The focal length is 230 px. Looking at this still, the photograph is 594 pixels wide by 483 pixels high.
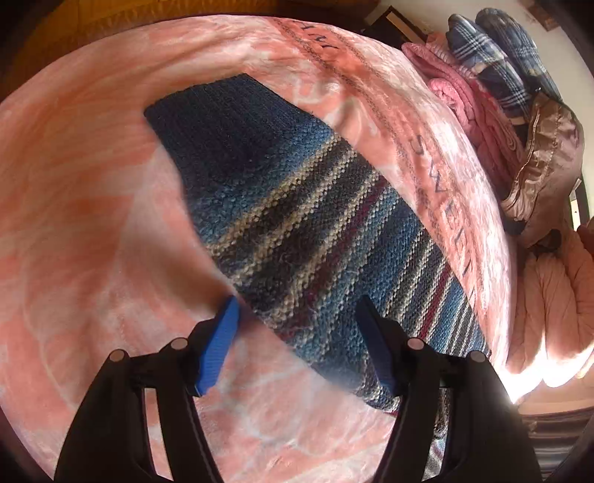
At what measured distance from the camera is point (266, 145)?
13.8 centimetres

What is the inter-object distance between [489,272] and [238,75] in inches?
17.85

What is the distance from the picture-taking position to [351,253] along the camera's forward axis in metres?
0.15

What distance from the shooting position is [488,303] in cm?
27.8

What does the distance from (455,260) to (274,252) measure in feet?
0.71

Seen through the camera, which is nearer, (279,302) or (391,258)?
(279,302)

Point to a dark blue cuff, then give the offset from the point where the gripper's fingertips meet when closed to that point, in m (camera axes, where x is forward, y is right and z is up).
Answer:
(223, 118), offset (-0.001, -0.050, 0.118)

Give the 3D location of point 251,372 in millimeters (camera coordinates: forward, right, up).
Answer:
(109, -26, -70)

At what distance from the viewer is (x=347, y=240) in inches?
5.85

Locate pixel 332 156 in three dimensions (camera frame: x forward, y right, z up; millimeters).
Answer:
(161, 26, 65)

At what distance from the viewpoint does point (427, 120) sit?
26.6 cm

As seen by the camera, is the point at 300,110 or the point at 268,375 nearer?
the point at 268,375

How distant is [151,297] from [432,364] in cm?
12.6

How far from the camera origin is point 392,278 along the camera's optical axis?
0.523ft

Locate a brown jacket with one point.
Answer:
(545, 163)

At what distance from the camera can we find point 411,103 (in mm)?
260

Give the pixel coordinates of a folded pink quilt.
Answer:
[557,297]

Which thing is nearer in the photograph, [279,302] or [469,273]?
[279,302]

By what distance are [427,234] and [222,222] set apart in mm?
179

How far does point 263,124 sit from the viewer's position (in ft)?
0.46
